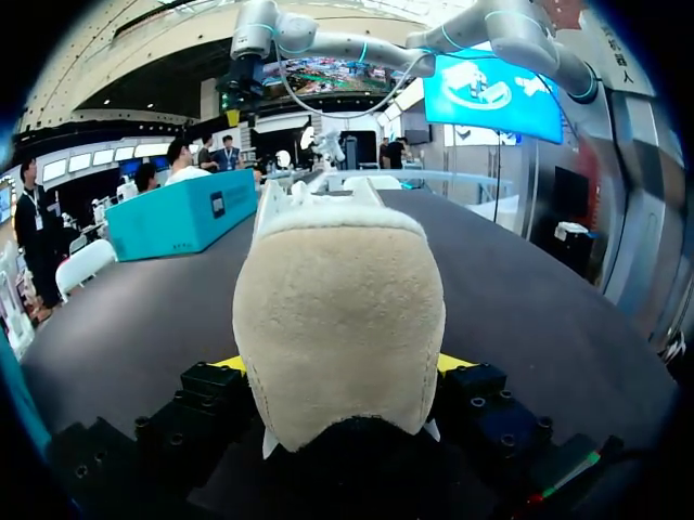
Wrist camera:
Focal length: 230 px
- what is distance of point x=219, y=287 to the camera
Round it. Tell me briefly.
- That's 25 centimetres.
- How far does point x=495, y=238 lie from the point of view of this shot? Round it. Tell me briefly.
- Depth: 37 centimetres.
- which is nearer, point x=216, y=232 or point x=231, y=223
Tell me briefly.
- Point x=216, y=232 is nearer the lens.
- Relative to the camera, is point x=508, y=169 farther off than point x=217, y=217?
- Yes
